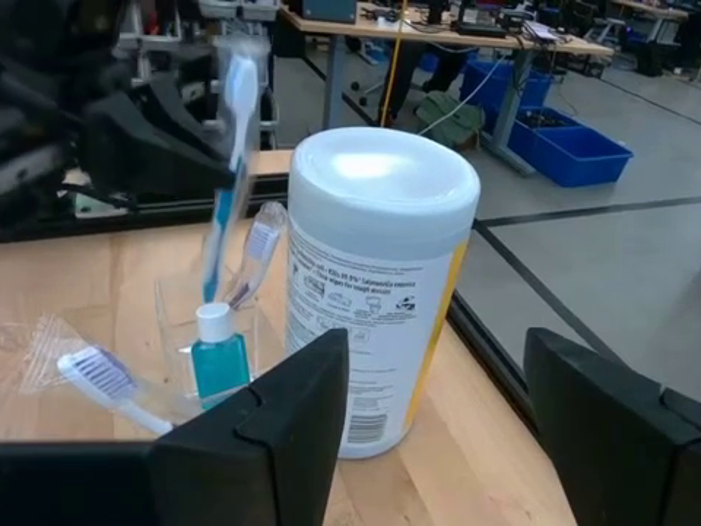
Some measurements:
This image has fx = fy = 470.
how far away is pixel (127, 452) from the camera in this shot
1.4 in

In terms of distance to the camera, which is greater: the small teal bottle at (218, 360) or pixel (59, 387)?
pixel (59, 387)

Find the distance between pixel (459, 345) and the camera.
17.6 in

